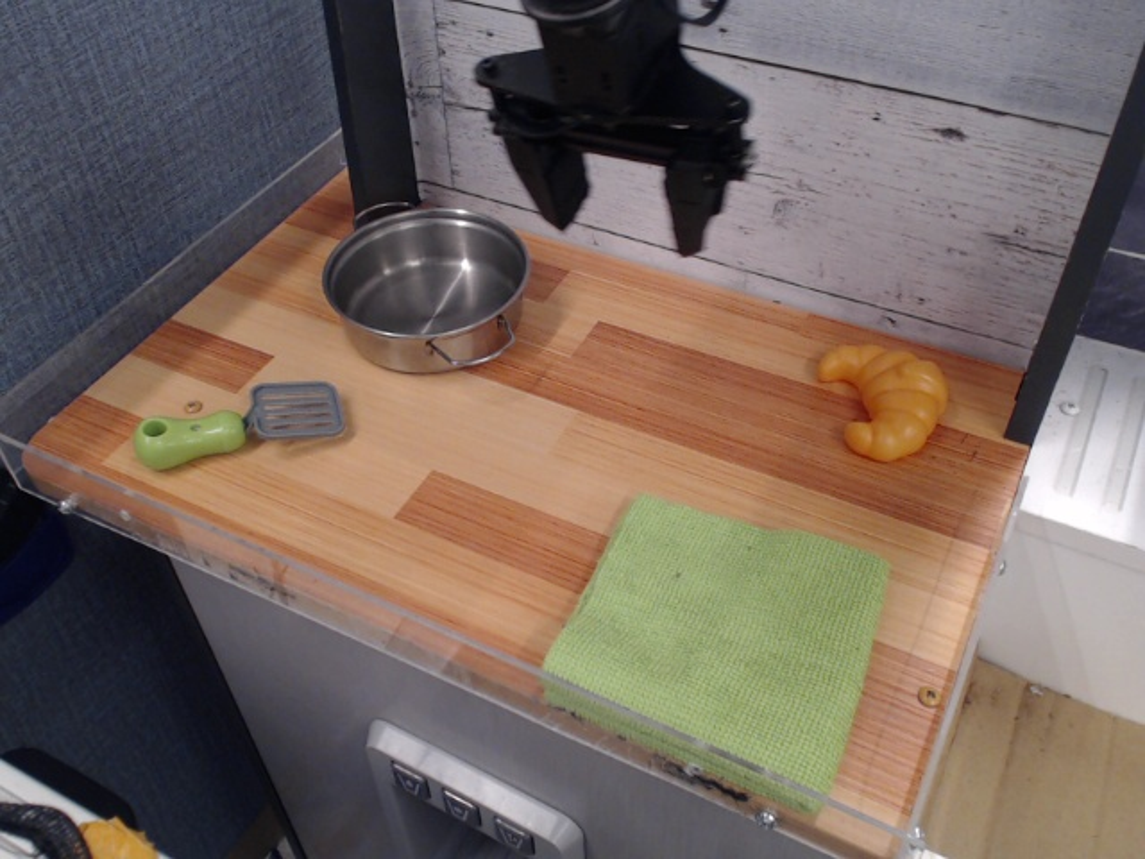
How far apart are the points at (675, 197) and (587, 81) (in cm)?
5.2
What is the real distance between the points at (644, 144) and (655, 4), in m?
0.046
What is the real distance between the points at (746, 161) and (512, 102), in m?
0.088
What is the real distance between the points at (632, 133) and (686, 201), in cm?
3.1
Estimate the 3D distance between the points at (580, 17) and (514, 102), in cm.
7.3
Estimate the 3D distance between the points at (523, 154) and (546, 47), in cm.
5.4
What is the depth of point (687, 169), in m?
0.365
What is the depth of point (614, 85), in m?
0.349
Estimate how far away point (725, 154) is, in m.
0.368
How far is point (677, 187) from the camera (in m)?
0.374
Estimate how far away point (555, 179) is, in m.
0.413
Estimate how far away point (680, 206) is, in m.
0.382
